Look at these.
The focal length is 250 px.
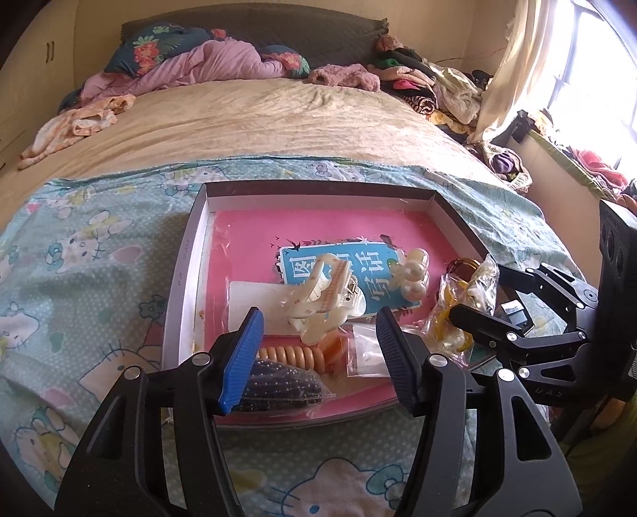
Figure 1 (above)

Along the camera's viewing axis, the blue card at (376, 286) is 21.6 centimeters out.
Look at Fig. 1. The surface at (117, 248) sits 19.0 centimeters from the camera.
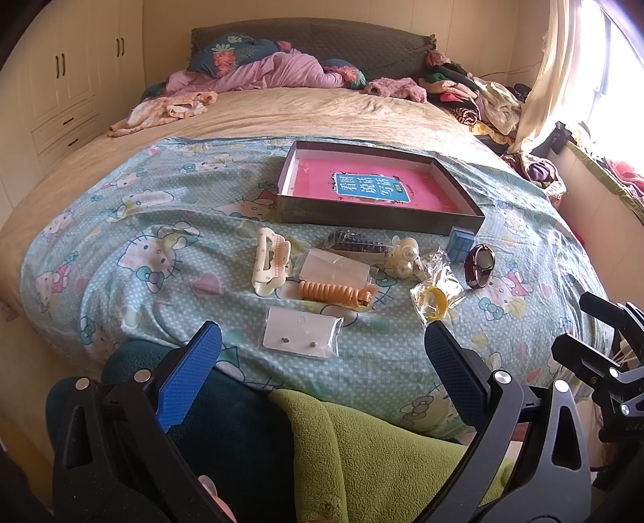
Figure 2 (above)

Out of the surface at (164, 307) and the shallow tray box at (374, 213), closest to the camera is the surface at (164, 307).
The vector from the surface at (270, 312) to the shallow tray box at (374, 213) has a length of 17.5 centimeters.
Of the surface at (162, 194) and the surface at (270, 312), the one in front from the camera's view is the surface at (270, 312).
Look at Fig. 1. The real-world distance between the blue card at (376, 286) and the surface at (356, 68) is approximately 155.4 centimeters.
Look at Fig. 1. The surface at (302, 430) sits 12.8 centimeters from the camera.
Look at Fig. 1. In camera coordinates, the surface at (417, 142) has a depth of 60.1 centimeters.
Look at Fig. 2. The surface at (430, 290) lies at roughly 24.1 centimeters from the camera.
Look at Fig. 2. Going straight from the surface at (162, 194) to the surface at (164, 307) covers 23.6 centimeters.
